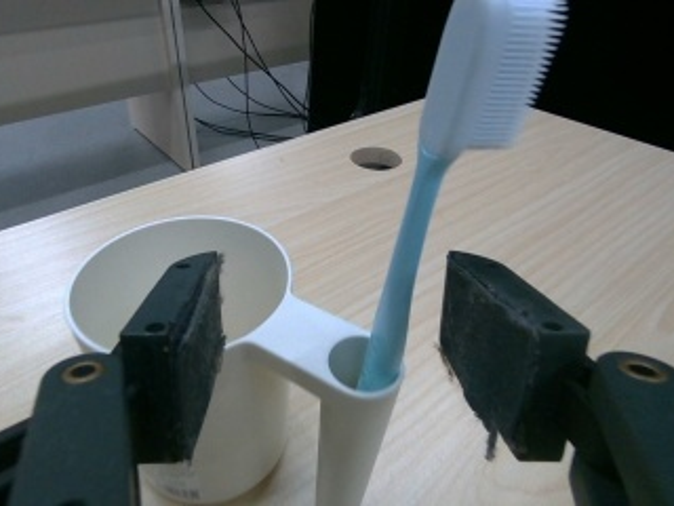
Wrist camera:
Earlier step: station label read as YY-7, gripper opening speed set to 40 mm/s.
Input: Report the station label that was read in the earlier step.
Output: The station label was read as YY-7.
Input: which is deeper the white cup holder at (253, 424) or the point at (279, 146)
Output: point at (279, 146)
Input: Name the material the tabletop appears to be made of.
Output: Wood or wood-look laminate
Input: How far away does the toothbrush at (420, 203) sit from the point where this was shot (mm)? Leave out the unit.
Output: 88
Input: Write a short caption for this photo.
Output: A blue-handled toothbrush stands in the side holder of a white cup, between two dark gripper fingers.
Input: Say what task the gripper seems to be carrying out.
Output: It seems to be putting a toothbrush into a holder or taking it out.
